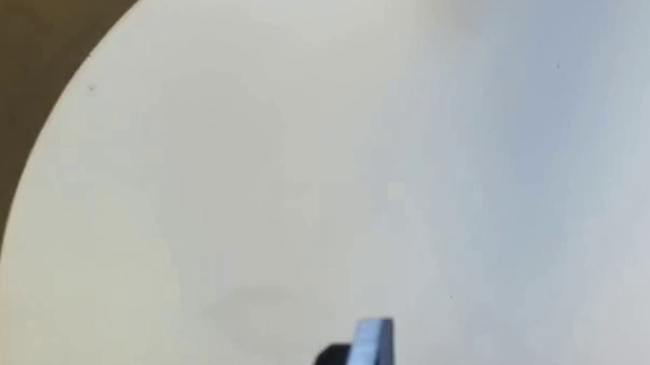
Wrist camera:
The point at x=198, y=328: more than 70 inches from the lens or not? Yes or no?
no
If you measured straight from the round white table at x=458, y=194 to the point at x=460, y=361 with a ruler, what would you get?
~6.8 inches
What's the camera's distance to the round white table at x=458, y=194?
~28.8 inches
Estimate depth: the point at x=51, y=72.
~57.1 inches
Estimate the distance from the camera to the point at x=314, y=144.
~28.5 inches
